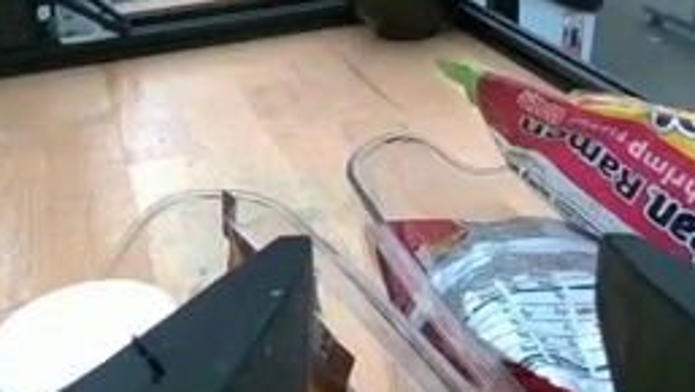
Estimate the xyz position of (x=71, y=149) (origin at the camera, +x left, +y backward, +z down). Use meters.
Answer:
(0.157, -0.500, -0.027)

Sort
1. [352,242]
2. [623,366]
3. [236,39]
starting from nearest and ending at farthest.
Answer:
[623,366] → [352,242] → [236,39]

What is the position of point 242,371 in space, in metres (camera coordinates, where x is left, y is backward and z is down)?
(0.008, -0.072, 0.014)

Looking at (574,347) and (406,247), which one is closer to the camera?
(574,347)

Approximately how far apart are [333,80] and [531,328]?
39.8cm

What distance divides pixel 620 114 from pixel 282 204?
0.25 m

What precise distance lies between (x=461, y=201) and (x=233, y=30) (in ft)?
0.96

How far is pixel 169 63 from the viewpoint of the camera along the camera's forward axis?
24.02 inches

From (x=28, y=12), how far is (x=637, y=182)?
0.51m

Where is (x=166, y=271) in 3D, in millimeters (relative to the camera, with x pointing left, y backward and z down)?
(81, -396, 33)

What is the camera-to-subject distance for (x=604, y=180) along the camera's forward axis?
0.722ft

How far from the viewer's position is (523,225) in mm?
231

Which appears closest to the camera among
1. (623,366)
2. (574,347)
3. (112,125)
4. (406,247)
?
(623,366)

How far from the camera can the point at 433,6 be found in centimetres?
64.8

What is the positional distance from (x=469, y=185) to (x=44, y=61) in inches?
13.00

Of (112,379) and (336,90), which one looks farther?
(336,90)

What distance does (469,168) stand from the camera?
1.496 ft

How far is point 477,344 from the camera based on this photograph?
192mm

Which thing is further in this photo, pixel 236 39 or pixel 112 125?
pixel 236 39

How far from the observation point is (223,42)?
656mm

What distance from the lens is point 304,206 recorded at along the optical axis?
439 millimetres

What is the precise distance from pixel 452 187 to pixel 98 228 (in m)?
0.18

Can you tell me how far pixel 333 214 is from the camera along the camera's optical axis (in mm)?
430
